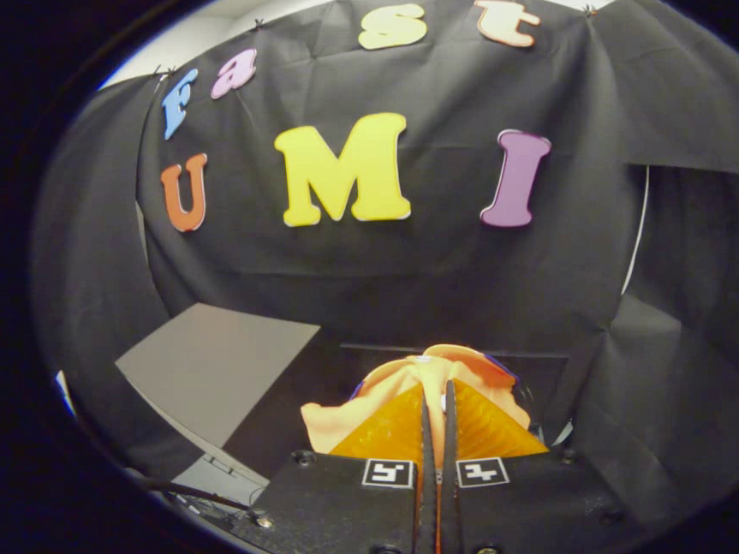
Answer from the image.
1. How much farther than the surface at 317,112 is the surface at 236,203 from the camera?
19.3 cm.
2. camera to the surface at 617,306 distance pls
50.5 cm.
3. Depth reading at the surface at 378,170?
64.2 cm.
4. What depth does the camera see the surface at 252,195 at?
77.5 cm.
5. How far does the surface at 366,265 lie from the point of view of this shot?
79.0 cm.
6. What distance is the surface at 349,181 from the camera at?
67.1 cm.
